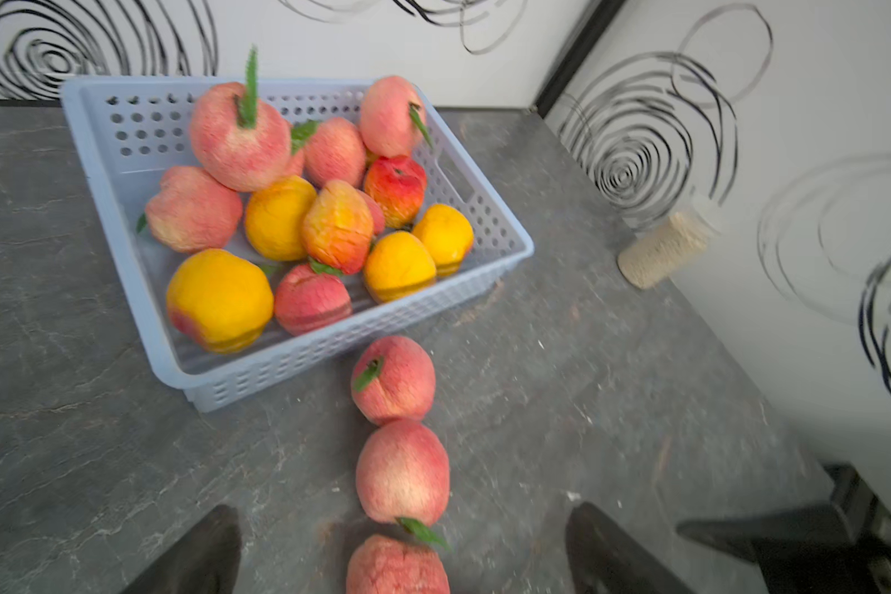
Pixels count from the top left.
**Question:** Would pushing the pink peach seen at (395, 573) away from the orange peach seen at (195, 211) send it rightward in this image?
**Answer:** yes

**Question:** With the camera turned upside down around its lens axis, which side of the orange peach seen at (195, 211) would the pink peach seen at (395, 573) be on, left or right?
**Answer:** left

